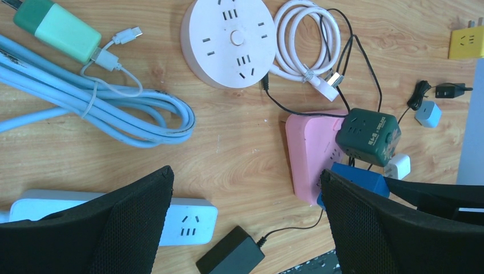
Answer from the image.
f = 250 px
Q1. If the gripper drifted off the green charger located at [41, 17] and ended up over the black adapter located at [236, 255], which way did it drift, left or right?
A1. Right.

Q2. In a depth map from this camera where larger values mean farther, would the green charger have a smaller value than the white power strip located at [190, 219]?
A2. Yes.

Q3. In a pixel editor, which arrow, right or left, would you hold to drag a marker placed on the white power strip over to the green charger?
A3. Left.

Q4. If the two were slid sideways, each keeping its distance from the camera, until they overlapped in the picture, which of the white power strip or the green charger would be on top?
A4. The green charger.

